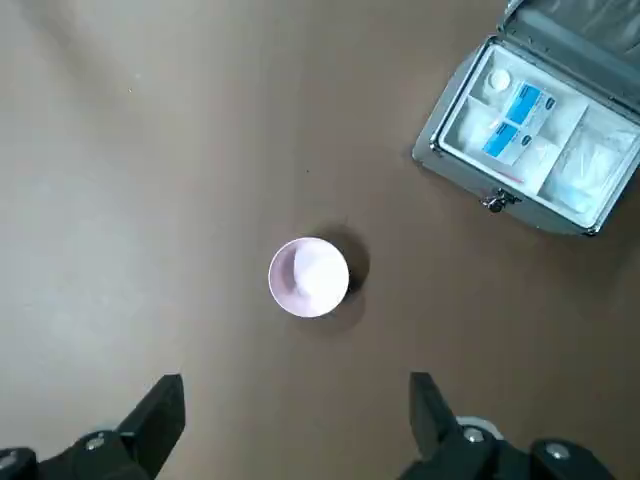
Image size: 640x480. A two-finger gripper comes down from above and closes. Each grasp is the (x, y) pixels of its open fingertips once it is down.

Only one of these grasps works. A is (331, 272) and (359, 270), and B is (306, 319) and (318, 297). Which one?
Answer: A

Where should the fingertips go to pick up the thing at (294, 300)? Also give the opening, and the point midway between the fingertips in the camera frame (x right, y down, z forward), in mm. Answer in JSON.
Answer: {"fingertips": [[265, 265], [285, 269]], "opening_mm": 32, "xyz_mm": [-71, 40, 603]}

